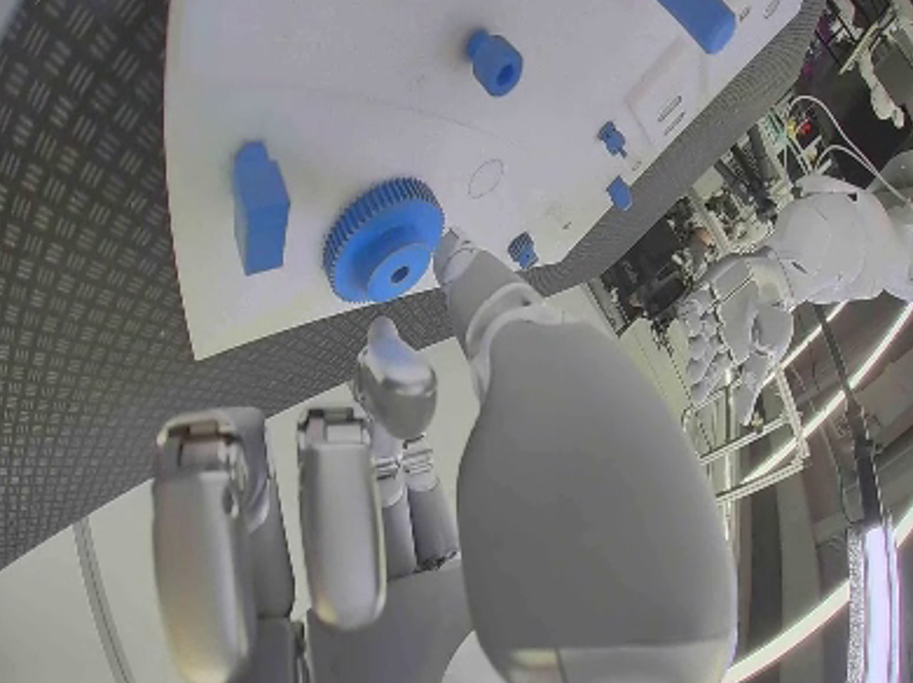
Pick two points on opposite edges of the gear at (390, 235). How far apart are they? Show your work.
Actual size ~ 5.8 cm
Endpoints: (334, 292), (432, 194)
Size in pixels = sqrt((432 - 334)**2 + (292 - 194)**2) = 139 px
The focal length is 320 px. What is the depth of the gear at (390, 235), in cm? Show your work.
Depth = focal length * actual size / size in pixels = 320 * 5.8 / 139 = 13.4 cm
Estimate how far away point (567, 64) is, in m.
0.12
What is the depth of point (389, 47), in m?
0.07
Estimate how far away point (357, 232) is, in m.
0.12
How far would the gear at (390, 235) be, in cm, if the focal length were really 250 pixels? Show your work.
Depth = focal length * actual size / size in pixels = 250 * 5.8 / 139 = 10.4 cm
